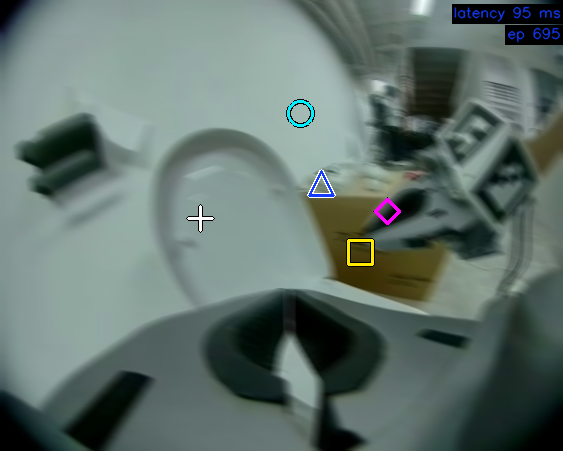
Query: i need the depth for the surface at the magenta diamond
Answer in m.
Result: 0.170 m
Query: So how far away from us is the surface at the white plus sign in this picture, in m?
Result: 0.259 m
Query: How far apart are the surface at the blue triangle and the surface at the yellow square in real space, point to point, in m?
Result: 0.461 m
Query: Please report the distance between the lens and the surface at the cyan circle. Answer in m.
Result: 0.761 m
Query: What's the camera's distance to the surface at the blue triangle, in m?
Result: 0.845 m
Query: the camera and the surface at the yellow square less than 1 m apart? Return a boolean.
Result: True
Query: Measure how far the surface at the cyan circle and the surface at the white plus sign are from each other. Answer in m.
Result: 0.877 m
